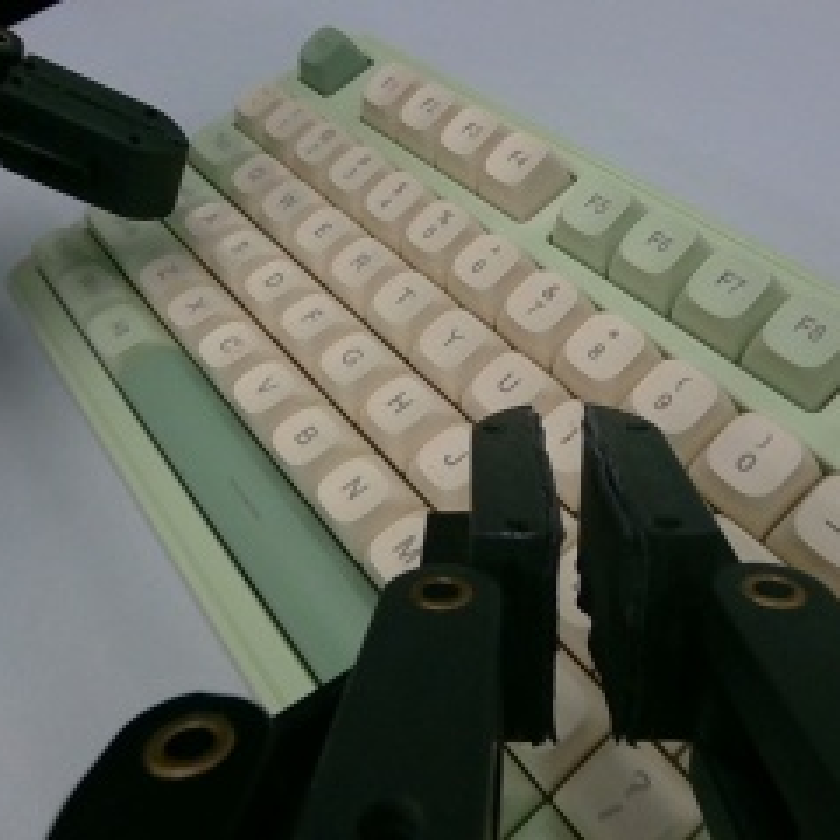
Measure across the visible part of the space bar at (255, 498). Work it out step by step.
Real size ≈ 1.7 cm
Endpoints: (215, 528), (283, 479)
Size in pixels = √((283 - 215)² + (528 - 479)²) = 84 px
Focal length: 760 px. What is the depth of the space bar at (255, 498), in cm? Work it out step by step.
Depth = focal length · real size / size in pixels = 760 · 1.7 / 84 = 15.4 cm
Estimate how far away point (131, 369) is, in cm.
19.0
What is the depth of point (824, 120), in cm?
23.4
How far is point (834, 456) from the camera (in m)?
0.14
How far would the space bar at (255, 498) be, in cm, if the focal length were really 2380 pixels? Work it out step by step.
Depth = focal length · real size / size in pixels = 2380 · 1.7 / 84 = 48.2 cm
